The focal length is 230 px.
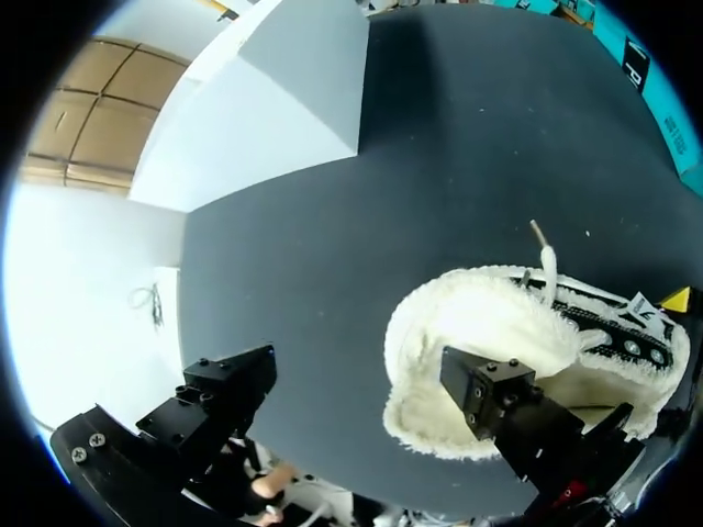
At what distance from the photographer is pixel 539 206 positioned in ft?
0.41

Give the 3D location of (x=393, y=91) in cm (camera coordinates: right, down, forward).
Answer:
(3.7, -18.0, 18.1)

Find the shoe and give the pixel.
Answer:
[494, 320]

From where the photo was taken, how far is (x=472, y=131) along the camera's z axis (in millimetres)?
149

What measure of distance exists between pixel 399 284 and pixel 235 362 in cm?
12.6

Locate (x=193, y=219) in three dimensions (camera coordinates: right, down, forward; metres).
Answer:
(-0.294, -0.092, 0.336)

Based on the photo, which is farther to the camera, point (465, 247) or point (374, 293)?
point (374, 293)

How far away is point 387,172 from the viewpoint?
181 mm

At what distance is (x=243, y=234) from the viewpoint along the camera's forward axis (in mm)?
259

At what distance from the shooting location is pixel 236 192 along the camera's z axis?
272 millimetres

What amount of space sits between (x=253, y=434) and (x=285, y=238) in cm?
27.8

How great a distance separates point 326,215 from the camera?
0.669 ft

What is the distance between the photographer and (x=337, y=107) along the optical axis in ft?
0.51

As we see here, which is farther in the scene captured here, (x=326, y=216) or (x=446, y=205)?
(x=326, y=216)

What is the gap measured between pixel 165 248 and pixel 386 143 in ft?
4.04

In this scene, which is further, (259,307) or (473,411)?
(259,307)

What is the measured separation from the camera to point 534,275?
4.81 inches

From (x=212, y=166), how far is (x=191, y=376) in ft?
0.70
